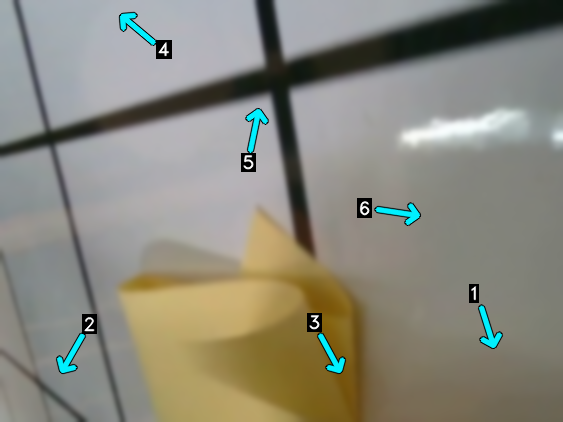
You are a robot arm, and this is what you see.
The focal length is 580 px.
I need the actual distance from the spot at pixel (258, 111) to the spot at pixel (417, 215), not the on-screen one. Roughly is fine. around 0.03 meters
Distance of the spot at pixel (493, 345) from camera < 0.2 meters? yes
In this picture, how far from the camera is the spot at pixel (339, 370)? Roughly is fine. around 0.08 meters
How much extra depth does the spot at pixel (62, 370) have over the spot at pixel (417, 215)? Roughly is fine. around 0.15 meters
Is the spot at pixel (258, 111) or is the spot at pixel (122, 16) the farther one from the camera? the spot at pixel (122, 16)
